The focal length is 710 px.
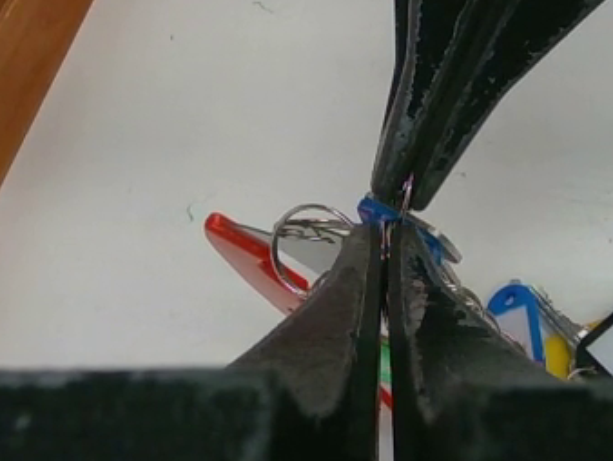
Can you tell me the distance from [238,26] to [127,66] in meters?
0.070

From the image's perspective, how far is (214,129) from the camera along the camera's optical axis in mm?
381

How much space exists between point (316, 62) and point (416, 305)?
0.297 meters

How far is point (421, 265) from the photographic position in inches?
4.60

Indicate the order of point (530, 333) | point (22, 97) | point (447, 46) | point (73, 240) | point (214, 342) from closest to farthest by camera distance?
point (447, 46)
point (530, 333)
point (214, 342)
point (73, 240)
point (22, 97)

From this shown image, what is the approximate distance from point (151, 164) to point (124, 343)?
0.316 ft

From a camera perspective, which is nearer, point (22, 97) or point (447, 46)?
point (447, 46)

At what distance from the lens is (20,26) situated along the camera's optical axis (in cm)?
41.1

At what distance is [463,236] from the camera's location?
307 mm

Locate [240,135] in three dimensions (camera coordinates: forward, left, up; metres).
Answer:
(0.373, 0.034, 0.050)

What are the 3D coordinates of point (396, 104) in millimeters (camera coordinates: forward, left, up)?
(128, -17, 23)

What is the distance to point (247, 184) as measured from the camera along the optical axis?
358mm

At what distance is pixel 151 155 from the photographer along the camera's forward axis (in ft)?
1.272

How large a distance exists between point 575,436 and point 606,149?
299mm

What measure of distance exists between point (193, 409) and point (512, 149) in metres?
0.303

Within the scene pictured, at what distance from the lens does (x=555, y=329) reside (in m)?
0.274

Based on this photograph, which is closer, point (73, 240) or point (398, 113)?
point (398, 113)

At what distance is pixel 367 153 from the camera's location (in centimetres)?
34.3

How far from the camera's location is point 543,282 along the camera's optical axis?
28.7cm

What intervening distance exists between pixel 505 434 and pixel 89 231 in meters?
0.365

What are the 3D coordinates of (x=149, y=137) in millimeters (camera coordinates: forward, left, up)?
(394, 84, 51)

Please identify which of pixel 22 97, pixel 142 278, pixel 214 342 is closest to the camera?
pixel 214 342

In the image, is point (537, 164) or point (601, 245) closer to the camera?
point (601, 245)
